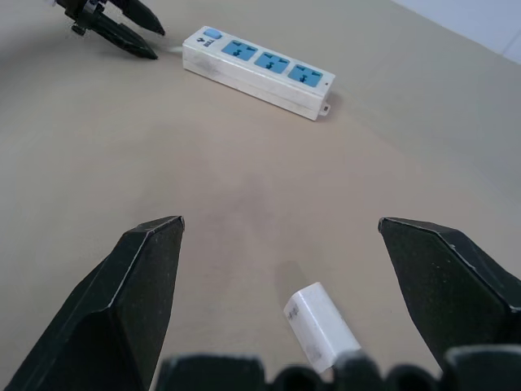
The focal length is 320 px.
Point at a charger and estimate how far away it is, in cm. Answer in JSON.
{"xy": [319, 323], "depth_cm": 19.3}
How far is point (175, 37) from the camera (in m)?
0.41
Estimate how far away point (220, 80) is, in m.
0.36
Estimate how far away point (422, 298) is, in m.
0.08
